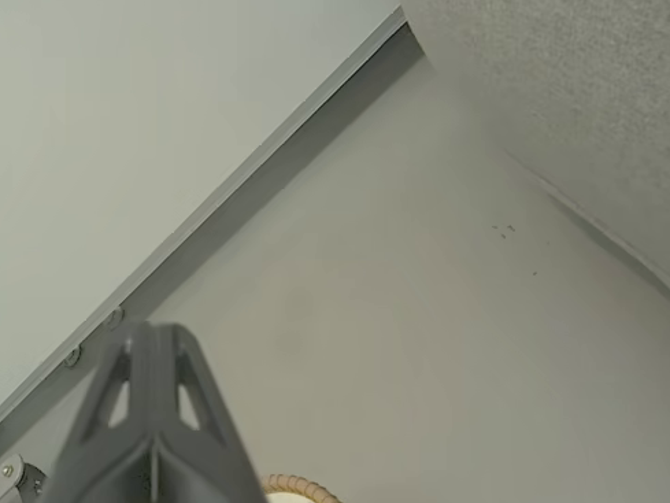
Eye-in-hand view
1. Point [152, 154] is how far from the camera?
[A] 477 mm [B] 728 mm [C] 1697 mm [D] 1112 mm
[B]
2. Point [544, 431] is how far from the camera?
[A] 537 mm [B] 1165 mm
[A]
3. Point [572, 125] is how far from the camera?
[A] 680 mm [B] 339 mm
[B]
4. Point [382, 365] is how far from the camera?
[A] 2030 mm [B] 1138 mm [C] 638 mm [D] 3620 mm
[C]
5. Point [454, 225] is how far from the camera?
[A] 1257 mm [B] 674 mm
[B]
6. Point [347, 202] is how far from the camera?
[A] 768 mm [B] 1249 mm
[A]
